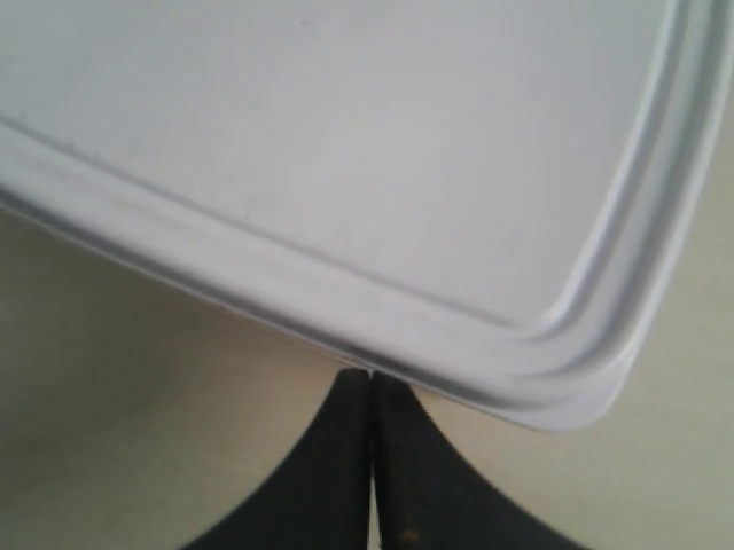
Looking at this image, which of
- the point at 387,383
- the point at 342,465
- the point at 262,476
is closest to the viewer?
the point at 342,465

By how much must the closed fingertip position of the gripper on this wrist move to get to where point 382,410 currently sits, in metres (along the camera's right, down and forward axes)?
(0.001, -0.007, -0.024)

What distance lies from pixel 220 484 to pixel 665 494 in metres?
0.122

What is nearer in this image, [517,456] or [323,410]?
[323,410]

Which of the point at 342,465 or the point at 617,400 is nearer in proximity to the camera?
the point at 342,465

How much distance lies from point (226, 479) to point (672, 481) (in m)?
0.123

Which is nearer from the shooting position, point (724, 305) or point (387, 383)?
point (387, 383)

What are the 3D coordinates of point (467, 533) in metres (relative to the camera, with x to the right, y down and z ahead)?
(0.011, 0.031, 0.063)

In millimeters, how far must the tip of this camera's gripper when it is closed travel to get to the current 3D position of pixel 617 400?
84

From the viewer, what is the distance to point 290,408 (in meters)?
0.163

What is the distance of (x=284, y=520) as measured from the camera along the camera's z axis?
0.214 feet

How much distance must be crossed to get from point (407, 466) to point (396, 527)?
0.043ft

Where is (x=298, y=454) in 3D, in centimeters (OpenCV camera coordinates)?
(-1.0, 2.9, 8.2)

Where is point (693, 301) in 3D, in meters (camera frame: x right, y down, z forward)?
(0.099, 0.015, 0.172)

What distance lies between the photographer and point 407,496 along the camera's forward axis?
0.072 m

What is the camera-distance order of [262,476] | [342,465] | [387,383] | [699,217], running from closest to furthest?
[342,465]
[387,383]
[262,476]
[699,217]

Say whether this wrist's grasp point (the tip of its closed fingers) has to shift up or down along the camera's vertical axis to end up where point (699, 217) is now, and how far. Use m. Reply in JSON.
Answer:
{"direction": "up", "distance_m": 0.045}

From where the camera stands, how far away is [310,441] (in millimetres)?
86

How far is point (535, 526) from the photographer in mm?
65

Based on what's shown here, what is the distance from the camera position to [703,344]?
168 millimetres

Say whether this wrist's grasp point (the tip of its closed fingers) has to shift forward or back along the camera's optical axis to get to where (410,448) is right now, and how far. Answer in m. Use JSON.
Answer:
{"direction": "back", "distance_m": 0.036}

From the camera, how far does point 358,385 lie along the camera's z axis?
0.349 ft

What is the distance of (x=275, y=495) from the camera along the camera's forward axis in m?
0.071

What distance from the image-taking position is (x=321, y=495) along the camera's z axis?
71mm

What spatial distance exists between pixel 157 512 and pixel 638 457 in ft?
0.437

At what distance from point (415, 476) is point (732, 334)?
0.449 ft
